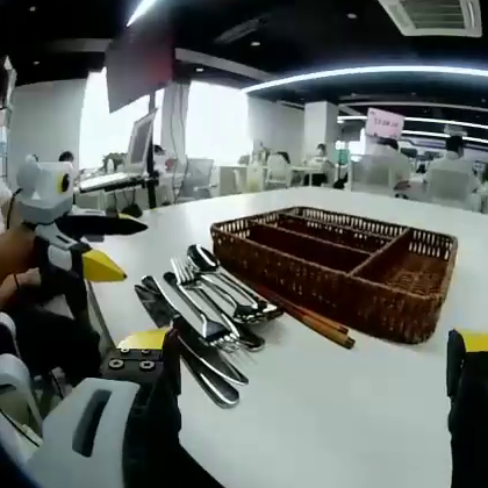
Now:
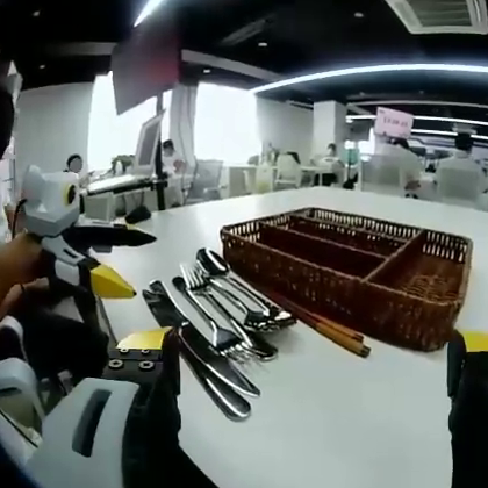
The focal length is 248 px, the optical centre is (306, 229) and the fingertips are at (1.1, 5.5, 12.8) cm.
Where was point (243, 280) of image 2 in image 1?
[232, 275]
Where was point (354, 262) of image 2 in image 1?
[341, 258]
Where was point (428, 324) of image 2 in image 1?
[411, 317]
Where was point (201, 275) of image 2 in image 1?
[192, 271]
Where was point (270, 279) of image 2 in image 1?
[258, 274]
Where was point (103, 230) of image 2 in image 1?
[96, 219]
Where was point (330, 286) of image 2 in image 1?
[316, 281]
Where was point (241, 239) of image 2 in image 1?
[231, 236]
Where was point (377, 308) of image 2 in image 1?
[362, 302]
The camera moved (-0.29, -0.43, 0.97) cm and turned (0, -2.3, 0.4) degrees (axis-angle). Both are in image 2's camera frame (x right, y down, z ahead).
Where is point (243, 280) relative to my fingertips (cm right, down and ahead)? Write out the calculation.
Match in image 1: (232, 275)
Lens distortion: small
Corrected for the turn = (232, 275) rotated by (0, 2.3, -0.4) degrees = (243, 275)
Disparity in y = 275 - 280 = -5 px, too small to triangulate
Depth ≈ 33.2 cm
Right of the camera ≈ -8.9 cm
Down from the camera ≈ 7.2 cm
From the fingertips = (right, down, depth) - fingertips = (-8.9, 7.2, 33.2) - (1.1, 5.5, 12.8) = (-10.0, 1.7, 20.4) cm
Between the fingers? no
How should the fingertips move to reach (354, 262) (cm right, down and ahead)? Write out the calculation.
Match in image 1: (341, 258)
Lens distortion: small
Corrected for the turn = (341, 258) rotated by (0, 2.3, -0.4) degrees = (351, 258)
Disparity in y = 258 - 262 = -4 px, too small to triangulate
Depth ≈ 32.4 cm
Right of the camera ≈ 6.5 cm
Down from the camera ≈ 4.4 cm
From the fingertips = (right, down, depth) - fingertips = (6.5, 4.4, 32.4) - (1.1, 5.5, 12.8) = (5.4, -1.1, 19.6) cm
Between the fingers? no
